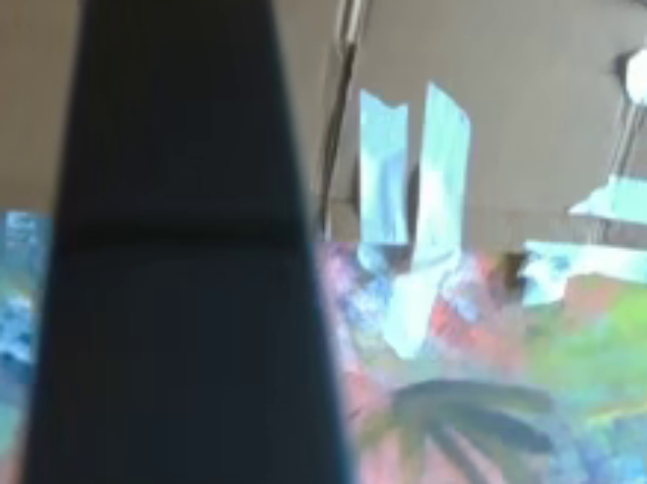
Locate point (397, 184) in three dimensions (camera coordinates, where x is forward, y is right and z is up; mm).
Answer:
(1050, 75, 63)

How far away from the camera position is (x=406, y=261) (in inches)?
43.41

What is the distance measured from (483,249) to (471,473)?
0.326 m

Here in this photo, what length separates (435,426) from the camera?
1226 mm

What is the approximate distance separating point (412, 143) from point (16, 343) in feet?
1.654

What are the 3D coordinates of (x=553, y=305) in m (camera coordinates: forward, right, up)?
(1.161, 0.257, -0.070)

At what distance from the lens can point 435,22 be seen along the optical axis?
968mm

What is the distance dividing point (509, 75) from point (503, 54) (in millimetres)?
24

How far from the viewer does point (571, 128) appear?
1049mm

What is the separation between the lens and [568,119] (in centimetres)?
104.3

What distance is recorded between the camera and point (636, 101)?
104.4 cm

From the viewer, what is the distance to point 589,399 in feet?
4.054

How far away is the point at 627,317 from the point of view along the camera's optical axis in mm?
1183

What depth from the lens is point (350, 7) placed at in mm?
947

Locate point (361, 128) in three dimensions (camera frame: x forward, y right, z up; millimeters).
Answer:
(1012, 37, 119)
